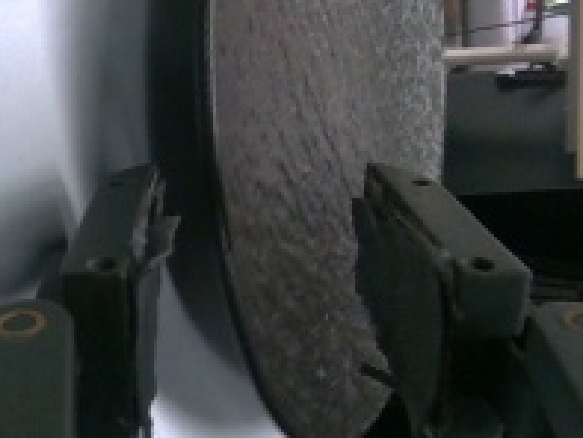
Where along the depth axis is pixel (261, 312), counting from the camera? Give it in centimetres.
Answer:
16.2 cm
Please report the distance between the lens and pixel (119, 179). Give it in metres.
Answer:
0.111 m
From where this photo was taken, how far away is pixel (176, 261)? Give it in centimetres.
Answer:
13.1 cm
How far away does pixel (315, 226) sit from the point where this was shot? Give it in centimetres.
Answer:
19.8 cm
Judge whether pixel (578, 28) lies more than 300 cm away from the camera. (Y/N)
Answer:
N
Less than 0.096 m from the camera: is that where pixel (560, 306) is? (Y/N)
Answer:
Y
